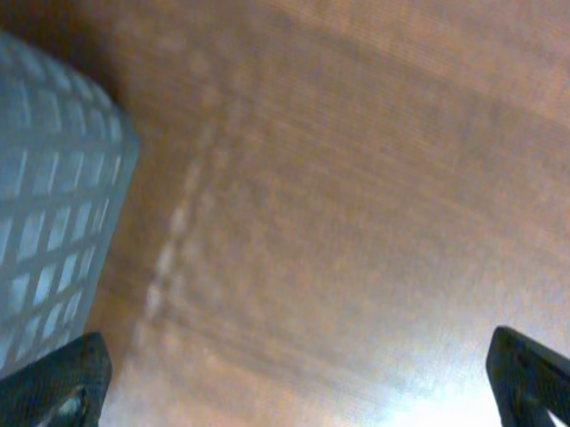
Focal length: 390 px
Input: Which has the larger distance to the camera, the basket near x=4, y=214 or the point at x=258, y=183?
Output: The point at x=258, y=183
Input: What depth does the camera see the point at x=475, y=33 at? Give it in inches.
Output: 10.6 inches
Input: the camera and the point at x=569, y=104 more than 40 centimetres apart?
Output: No
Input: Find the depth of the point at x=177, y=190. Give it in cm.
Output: 31.6 centimetres
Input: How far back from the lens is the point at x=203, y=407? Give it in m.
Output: 0.334 metres
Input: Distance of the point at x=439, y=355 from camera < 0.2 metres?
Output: No
